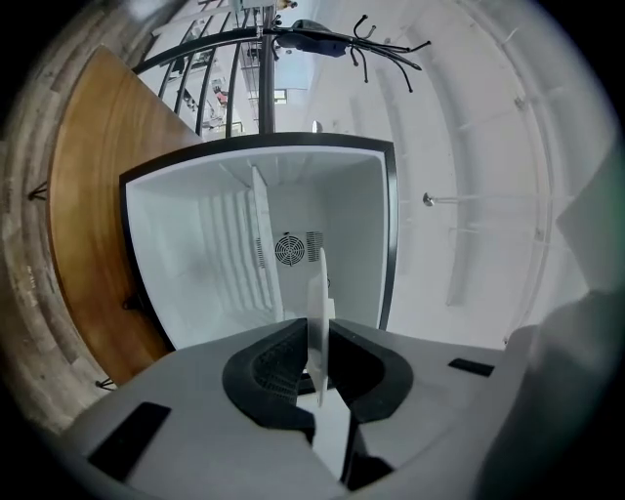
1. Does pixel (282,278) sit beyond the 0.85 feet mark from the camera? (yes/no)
Yes.
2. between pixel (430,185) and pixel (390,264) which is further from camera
Pixel (430,185).
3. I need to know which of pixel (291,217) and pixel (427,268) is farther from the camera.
Pixel (427,268).
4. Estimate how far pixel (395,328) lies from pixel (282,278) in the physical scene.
10.7 feet.
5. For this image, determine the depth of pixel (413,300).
9.6 feet.
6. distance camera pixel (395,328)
8.6 feet.
